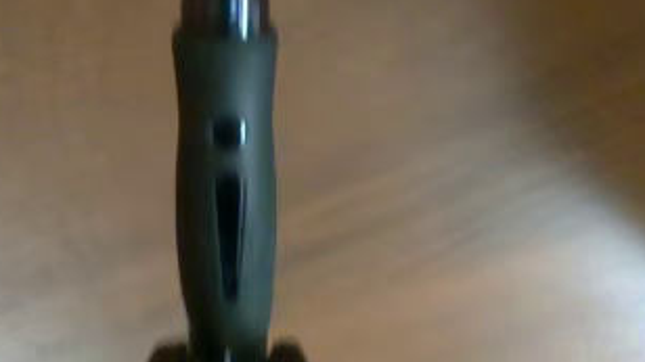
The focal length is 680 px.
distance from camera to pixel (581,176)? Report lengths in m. 0.232 m
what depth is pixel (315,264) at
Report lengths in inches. 8.8 in
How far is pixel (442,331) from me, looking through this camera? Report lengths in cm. 24.4 cm
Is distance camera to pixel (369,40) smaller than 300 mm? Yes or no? Yes
